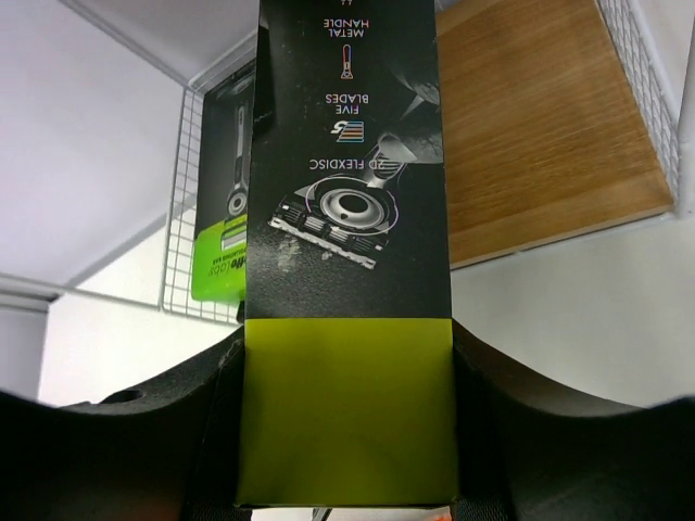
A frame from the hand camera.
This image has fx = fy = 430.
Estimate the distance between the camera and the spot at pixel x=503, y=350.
About 23.3 cm
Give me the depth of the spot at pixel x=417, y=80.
About 11.8 cm
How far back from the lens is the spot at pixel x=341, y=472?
About 9.3 cm
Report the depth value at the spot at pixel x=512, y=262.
About 24.3 cm
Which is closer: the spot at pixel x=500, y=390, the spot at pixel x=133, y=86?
The spot at pixel x=500, y=390
